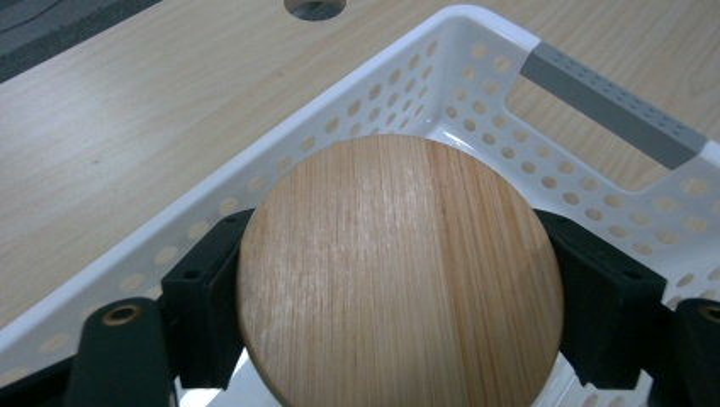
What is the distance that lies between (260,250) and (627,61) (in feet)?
1.051

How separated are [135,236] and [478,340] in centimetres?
11.3

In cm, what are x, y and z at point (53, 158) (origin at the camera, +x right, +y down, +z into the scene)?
(-18.3, -2.7, 21.8)

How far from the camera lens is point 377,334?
0.201 feet

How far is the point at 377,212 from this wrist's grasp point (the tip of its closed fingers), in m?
0.042

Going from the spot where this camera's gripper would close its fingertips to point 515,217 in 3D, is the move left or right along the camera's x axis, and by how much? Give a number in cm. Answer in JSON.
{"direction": "right", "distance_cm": 2.1}

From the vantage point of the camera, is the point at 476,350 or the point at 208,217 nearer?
the point at 476,350

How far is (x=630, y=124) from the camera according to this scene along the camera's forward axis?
0.513 ft

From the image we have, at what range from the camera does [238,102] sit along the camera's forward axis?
24.3 cm

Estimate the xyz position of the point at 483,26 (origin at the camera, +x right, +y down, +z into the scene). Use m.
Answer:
(0.059, -0.085, 0.175)

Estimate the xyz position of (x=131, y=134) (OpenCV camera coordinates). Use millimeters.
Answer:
(-142, -43, 228)

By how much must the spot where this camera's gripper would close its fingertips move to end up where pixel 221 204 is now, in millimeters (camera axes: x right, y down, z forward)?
(-62, -7, 25)

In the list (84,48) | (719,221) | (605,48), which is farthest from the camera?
(605,48)

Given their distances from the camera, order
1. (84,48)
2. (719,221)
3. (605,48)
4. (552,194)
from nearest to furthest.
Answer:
(719,221) < (552,194) < (84,48) < (605,48)

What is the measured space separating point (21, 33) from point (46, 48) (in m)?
0.097

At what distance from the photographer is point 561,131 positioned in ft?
0.791

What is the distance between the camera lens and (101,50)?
0.844 feet

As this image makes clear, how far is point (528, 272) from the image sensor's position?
0.068 m

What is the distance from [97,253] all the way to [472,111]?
0.220 metres

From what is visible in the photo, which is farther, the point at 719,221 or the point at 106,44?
the point at 106,44

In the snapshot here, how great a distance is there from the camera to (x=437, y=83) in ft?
0.693

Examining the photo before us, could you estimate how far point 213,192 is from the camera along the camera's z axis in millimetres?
131

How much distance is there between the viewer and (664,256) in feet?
0.593

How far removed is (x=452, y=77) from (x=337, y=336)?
181 mm

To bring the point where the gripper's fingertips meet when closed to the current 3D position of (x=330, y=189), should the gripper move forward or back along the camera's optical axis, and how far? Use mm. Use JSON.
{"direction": "back", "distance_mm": 39}

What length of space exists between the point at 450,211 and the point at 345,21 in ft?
0.832
